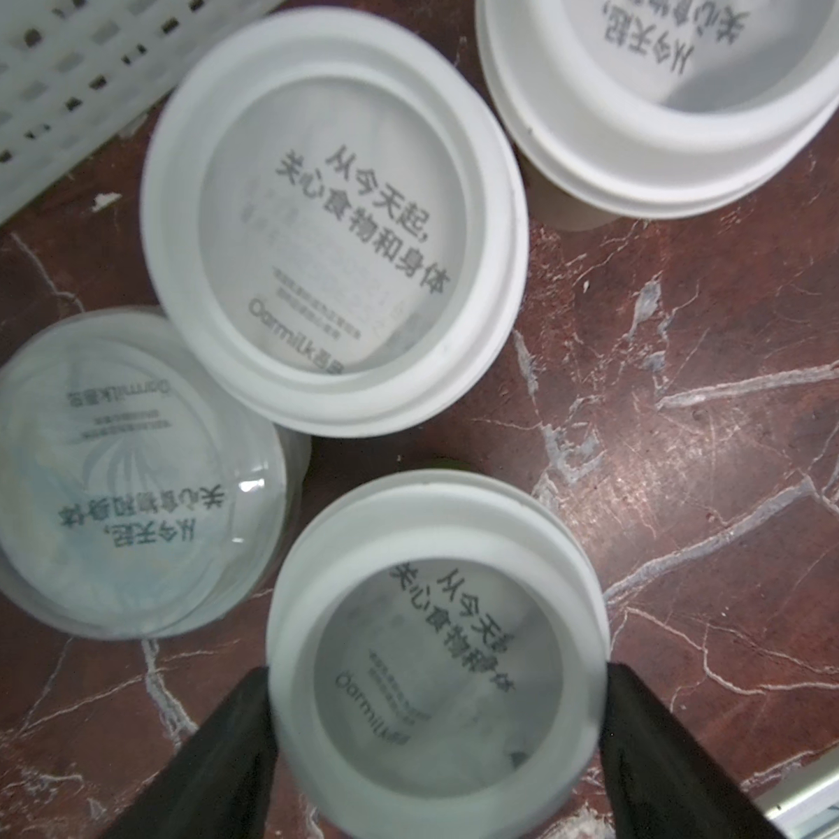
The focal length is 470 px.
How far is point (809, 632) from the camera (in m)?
0.170
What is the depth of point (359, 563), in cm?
8.3
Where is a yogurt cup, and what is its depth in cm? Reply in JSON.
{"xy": [336, 228], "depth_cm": 9.0}
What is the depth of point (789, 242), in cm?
15.6
